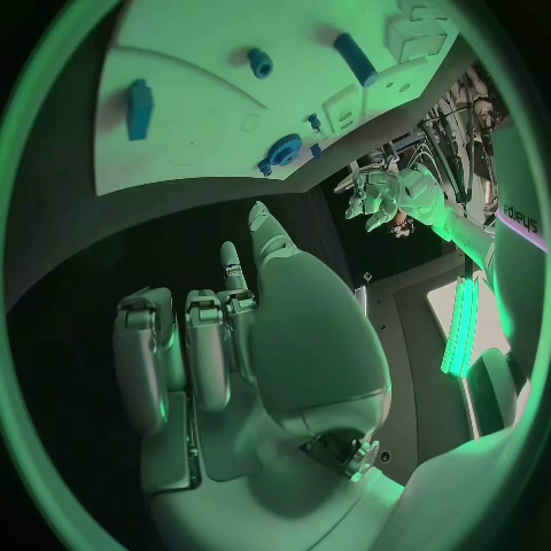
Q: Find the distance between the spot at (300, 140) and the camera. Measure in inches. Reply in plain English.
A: In camera coordinates, the spot at (300, 140) has a depth of 8.0 in.
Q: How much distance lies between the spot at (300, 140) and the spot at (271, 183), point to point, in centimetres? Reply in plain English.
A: The distance from the spot at (300, 140) to the spot at (271, 183) is 19.1 cm.
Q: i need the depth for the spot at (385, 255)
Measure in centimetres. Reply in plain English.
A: Looking through the camera, the spot at (385, 255) is about 246.9 cm away.
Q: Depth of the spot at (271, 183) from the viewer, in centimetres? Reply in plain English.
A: Relative to the camera, the spot at (271, 183) sits at a depth of 38.8 cm.
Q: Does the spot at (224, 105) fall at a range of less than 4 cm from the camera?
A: no
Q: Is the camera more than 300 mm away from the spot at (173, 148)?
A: no
